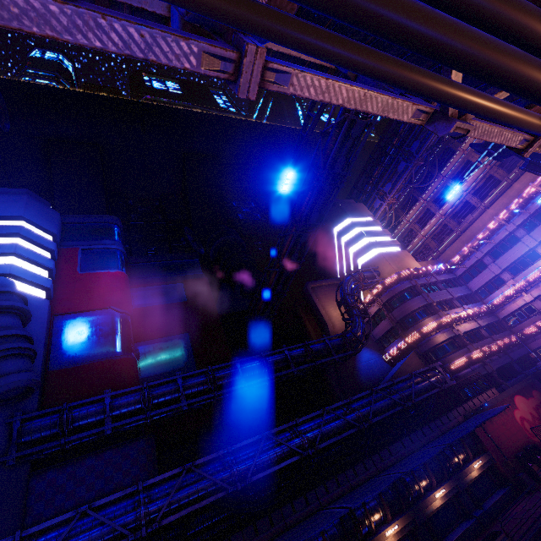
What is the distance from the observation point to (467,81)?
3385mm

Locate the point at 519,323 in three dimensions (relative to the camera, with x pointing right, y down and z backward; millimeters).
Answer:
(32757, 6952, -35594)

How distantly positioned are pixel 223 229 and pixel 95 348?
34527 mm

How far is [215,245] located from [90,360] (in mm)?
32071

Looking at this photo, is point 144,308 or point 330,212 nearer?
point 144,308

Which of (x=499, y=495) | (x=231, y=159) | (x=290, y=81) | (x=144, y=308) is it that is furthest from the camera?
(x=231, y=159)

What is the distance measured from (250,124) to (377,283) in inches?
2213

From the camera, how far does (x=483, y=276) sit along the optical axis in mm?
38312

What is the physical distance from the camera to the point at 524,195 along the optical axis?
109ft

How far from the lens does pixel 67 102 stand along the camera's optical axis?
51969mm

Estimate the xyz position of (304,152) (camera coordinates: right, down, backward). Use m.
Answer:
(9.57, -32.97, -75.62)

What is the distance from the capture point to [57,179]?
51.5 metres

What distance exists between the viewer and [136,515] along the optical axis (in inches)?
540

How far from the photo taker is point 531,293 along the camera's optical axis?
33.8 meters

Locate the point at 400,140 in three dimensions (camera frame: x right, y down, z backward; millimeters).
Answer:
(23640, -23640, -49281)

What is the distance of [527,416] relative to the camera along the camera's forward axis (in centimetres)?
2678

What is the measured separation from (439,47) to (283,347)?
88.0 ft

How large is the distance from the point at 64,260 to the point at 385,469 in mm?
34985

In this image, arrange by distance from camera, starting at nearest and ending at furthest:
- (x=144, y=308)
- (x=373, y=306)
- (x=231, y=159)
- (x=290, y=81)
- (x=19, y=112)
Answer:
(x=290, y=81), (x=144, y=308), (x=373, y=306), (x=19, y=112), (x=231, y=159)

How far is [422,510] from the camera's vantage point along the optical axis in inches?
735

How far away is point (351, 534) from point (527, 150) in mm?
22406

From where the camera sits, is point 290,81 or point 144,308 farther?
point 144,308
